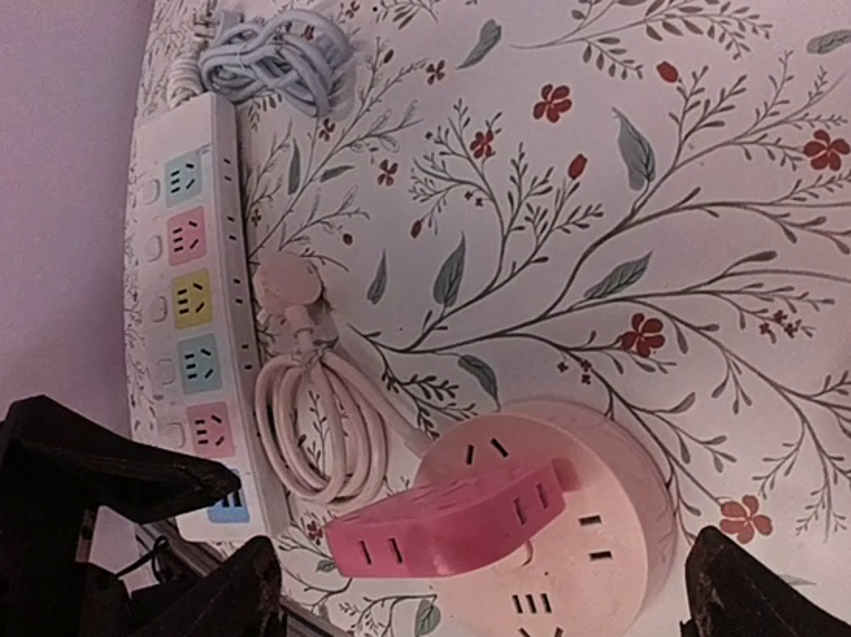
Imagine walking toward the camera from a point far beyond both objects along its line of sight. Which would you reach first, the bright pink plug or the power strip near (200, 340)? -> the power strip
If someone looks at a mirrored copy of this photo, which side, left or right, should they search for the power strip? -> right
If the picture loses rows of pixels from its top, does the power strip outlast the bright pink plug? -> no
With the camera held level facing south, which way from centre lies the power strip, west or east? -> east
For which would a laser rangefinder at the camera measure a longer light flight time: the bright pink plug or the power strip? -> the power strip
